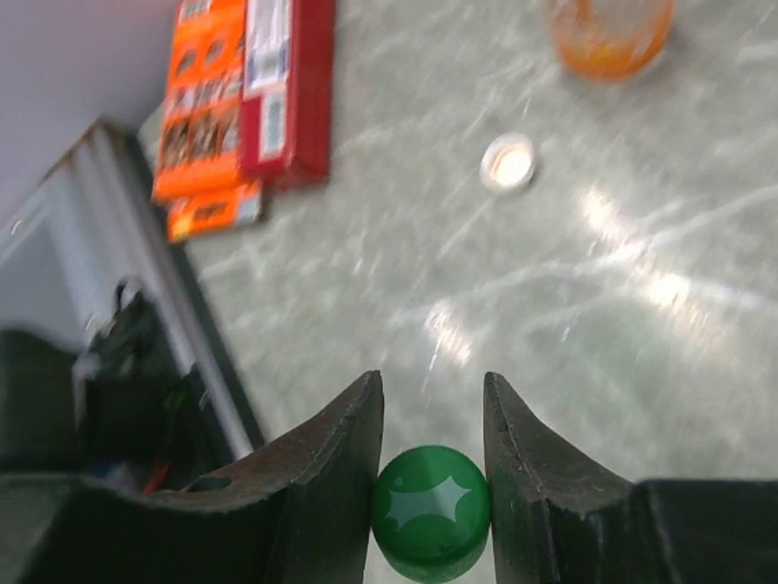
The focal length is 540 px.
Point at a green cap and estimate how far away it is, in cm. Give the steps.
Position in the image: (430, 502)
Opposite edges: (430, 446), (430, 583)
Apparent size = 583 − 446 = 137 px
Physical size ≈ 2.9 cm
Depth = focal length × physical size ÷ apparent size = 540 × 2.9 ÷ 137 = 11.4 cm
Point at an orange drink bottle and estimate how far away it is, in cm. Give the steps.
Position in the image: (607, 33)
Opposite edges: (552, 35), (665, 35)
Apparent size = 665 − 552 = 113 px
Physical size ≈ 6.0 cm
Depth = focal length × physical size ÷ apparent size = 540 × 6.0 ÷ 113 = 28.7 cm
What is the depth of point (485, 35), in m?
0.351
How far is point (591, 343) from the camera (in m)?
0.292
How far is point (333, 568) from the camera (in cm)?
7.7
